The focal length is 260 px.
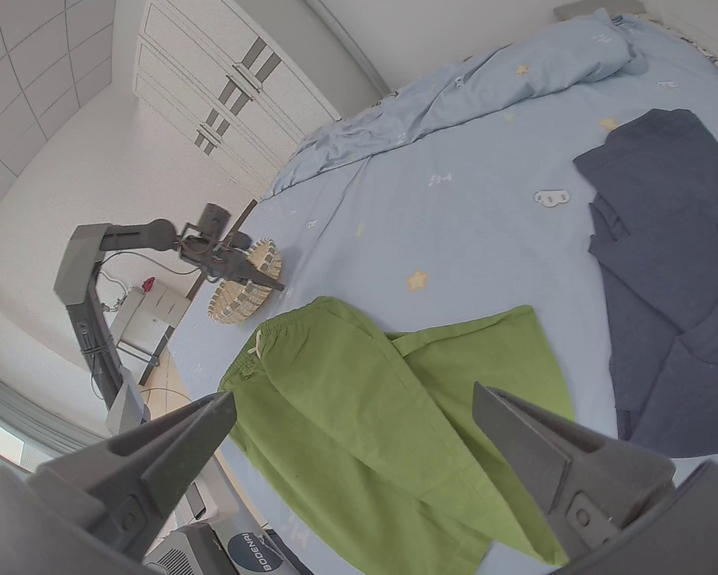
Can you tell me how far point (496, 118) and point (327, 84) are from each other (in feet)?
3.737

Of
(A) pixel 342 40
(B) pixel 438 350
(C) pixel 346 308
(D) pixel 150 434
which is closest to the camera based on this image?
(D) pixel 150 434

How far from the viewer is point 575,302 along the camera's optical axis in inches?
8.99

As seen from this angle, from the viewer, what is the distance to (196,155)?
2.300 m

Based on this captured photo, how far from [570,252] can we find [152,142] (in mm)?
3447

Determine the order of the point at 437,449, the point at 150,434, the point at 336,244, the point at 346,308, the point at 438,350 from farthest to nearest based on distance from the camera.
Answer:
1. the point at 336,244
2. the point at 346,308
3. the point at 438,350
4. the point at 437,449
5. the point at 150,434

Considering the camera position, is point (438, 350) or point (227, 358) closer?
point (438, 350)

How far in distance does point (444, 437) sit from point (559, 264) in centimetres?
23.2

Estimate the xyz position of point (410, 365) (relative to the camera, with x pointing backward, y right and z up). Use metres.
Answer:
(-0.309, 0.063, -0.097)

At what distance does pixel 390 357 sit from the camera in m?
0.303

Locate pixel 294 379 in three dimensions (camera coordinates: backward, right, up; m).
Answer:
(-0.356, -0.092, -0.134)

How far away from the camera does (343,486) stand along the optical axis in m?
0.262

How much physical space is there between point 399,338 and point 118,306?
3.736 metres

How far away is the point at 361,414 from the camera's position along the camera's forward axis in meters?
0.279

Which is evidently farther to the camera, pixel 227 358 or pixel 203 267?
pixel 227 358

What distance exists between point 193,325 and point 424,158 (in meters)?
1.060

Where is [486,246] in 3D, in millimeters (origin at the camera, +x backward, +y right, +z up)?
(-337, 181, 55)

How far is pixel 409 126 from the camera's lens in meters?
0.635

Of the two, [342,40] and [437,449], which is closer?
[437,449]

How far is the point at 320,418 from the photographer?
0.304 m

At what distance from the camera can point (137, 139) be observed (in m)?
1.957

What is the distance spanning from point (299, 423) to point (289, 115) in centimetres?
165.4

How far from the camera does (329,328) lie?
403mm
